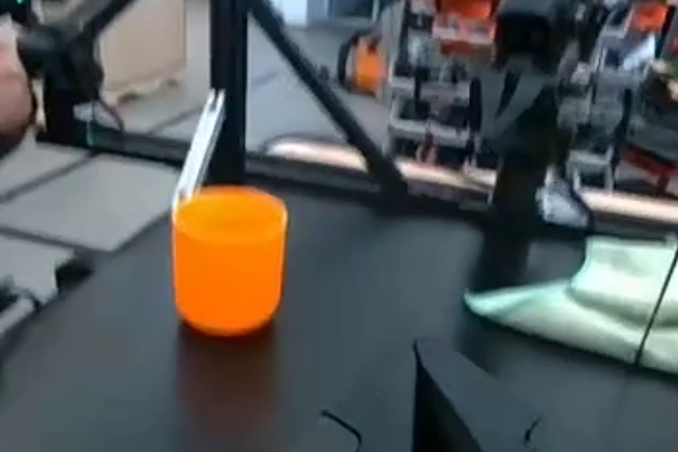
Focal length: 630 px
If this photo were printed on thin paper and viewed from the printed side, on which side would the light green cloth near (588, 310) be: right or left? right
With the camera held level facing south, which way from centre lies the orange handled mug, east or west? east
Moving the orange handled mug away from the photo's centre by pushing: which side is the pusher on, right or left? right
